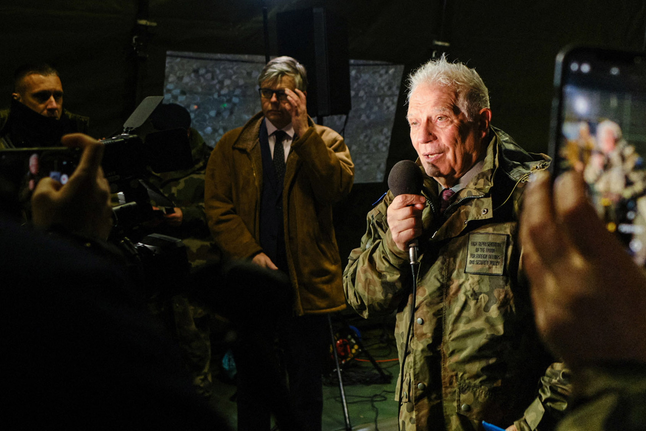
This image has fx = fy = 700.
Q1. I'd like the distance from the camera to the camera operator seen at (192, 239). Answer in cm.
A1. Looks like 327.7 cm.

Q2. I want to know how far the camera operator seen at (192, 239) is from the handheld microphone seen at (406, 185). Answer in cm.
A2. It comes to 171.9 cm.

